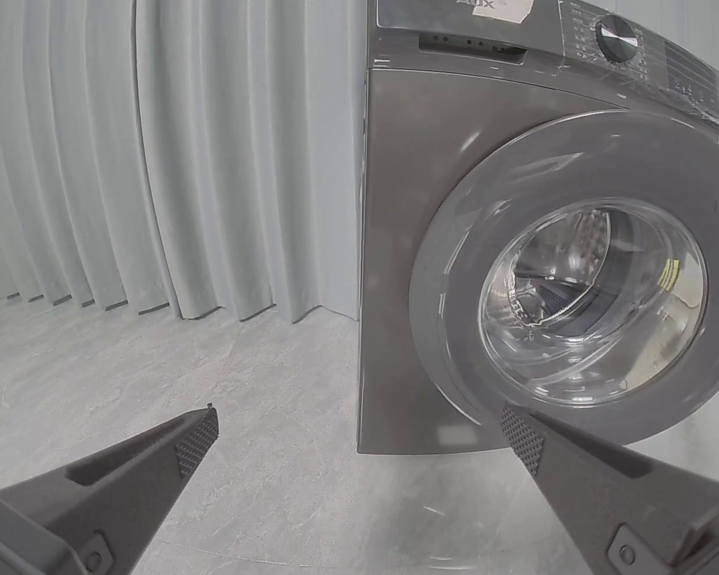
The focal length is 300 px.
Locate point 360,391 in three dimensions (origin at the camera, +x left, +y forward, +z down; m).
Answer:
(-0.002, 0.522, 0.183)

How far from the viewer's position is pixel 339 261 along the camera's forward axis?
0.959 meters

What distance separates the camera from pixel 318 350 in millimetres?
945

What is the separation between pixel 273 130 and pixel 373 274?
58.4 centimetres

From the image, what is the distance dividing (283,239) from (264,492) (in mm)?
670

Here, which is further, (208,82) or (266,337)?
(266,337)

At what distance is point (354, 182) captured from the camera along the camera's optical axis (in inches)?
31.60

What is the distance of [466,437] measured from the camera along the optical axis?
1.960 ft

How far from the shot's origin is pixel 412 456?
64.5 centimetres

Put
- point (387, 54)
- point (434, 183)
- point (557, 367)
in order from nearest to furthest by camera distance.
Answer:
1. point (387, 54)
2. point (434, 183)
3. point (557, 367)

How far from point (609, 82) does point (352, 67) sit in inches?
23.68

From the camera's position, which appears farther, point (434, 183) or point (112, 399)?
point (112, 399)

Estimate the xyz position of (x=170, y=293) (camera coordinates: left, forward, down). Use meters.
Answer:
(0.654, 0.956, 0.029)

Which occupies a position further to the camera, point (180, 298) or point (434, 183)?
point (180, 298)

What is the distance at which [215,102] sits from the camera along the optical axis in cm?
69.4

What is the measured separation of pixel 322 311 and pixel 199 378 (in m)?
0.490

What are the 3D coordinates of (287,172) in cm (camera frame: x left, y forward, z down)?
(20.5, 81.7, -32.8)

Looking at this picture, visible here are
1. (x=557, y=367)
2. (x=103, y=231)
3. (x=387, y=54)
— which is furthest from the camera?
(x=103, y=231)

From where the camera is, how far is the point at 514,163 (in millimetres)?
293

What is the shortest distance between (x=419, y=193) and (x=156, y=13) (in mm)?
921

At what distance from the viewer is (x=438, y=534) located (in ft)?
1.616

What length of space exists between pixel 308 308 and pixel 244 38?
0.888m

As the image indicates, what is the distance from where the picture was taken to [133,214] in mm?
852
